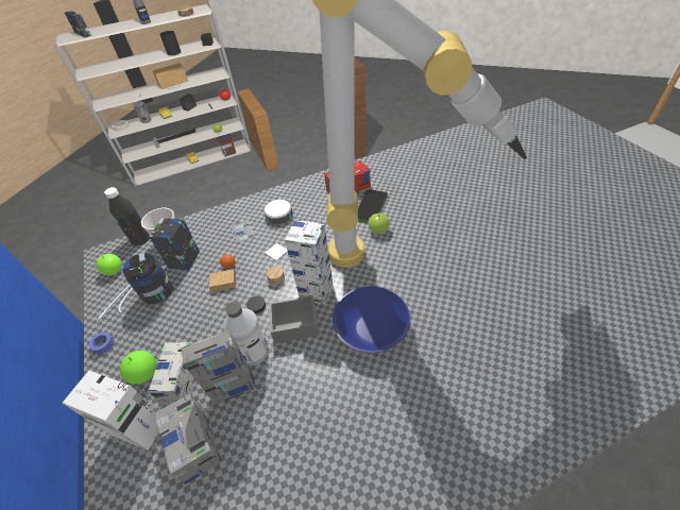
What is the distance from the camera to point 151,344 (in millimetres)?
926

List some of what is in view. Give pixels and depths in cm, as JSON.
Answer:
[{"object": "jar", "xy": [148, 278], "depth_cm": 94.0}, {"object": "box", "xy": [310, 259], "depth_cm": 85.0}, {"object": "bottle", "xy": [126, 218], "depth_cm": 108.8}]

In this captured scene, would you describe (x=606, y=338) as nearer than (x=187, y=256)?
Yes

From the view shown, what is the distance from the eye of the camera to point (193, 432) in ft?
2.328

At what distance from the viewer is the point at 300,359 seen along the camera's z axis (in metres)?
0.872

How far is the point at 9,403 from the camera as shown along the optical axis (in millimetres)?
864

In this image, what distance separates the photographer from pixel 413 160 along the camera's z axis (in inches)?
53.09

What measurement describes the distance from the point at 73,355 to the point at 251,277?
0.666 meters

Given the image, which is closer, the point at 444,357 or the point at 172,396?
the point at 172,396

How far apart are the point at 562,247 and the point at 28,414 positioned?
1383 millimetres

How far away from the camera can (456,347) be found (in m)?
0.863

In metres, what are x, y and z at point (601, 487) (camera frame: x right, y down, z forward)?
(0.897, 0.795, 1.336)

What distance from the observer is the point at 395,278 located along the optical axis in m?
1.006

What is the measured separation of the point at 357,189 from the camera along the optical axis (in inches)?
48.85

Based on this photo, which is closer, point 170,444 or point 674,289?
point 170,444

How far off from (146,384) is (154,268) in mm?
269

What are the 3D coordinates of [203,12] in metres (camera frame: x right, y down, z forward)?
(-0.791, -1.406, 2.260)

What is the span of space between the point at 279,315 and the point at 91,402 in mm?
412
